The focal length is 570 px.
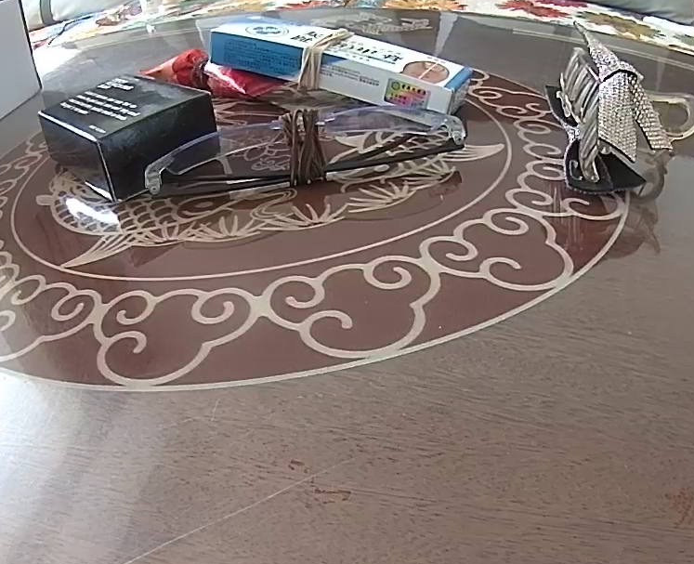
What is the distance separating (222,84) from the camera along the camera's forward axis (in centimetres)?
32.0

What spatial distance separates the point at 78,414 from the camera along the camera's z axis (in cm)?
15.1

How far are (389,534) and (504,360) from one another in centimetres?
6.2

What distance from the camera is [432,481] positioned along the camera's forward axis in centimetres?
12.7

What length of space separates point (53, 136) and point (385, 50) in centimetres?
18.1

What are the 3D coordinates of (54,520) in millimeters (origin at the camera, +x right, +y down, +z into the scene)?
(-77, 56, 124)

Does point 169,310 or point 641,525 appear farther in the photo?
point 169,310

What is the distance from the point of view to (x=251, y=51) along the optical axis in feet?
0.985

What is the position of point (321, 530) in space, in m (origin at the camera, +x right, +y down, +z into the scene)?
(-0.006, 0.055, 0.119)

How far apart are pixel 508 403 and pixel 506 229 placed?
85mm

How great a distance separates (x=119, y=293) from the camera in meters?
0.195

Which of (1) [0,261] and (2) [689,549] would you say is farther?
(1) [0,261]

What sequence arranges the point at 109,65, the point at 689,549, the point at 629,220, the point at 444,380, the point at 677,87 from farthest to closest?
the point at 109,65
the point at 677,87
the point at 629,220
the point at 444,380
the point at 689,549

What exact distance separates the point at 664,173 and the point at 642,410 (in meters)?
0.164

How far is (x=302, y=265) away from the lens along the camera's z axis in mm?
196

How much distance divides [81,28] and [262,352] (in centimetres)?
129.1

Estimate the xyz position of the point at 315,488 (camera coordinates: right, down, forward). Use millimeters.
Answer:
(-8, 48, 127)

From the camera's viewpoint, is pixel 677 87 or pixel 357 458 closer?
pixel 357 458

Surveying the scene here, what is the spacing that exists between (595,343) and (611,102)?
10.9 cm

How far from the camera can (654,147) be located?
0.208 metres

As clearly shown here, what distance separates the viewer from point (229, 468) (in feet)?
0.438

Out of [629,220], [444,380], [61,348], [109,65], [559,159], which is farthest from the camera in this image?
[109,65]

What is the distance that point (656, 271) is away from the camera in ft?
0.616
